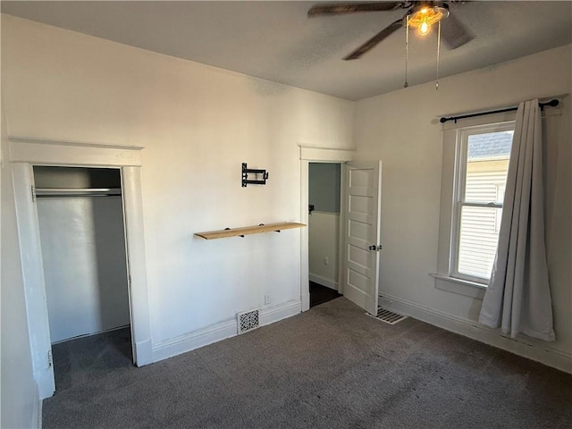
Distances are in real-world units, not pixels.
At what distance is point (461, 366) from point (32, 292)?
348cm

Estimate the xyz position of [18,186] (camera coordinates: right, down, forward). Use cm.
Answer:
(-181, -19, 216)

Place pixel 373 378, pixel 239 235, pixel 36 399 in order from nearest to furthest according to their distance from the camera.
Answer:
pixel 36 399
pixel 373 378
pixel 239 235

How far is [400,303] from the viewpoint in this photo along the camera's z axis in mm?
3902

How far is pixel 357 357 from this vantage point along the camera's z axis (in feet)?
9.62

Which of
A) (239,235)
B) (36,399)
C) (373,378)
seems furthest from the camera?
(239,235)

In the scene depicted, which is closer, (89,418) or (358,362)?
(89,418)

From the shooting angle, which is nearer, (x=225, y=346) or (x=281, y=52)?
(x=281, y=52)

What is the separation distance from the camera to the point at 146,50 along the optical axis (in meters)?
2.60

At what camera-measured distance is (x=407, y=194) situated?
3.75 metres

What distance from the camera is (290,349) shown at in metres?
3.08

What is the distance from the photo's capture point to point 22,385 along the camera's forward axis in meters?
1.74

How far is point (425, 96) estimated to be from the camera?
3502mm

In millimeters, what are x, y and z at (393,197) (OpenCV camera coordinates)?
(1321, -214, 3902)

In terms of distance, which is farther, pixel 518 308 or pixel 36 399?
pixel 518 308

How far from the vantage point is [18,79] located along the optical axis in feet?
7.03

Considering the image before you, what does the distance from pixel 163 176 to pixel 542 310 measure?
3469 millimetres

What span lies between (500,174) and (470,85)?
92 centimetres

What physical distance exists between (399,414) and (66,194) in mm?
3501

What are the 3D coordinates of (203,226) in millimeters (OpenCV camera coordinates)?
(-791, 115, 3043)

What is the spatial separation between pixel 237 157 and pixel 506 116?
2.55m

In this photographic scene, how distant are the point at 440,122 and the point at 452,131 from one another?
177 mm

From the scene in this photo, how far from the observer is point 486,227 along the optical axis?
3.15 metres
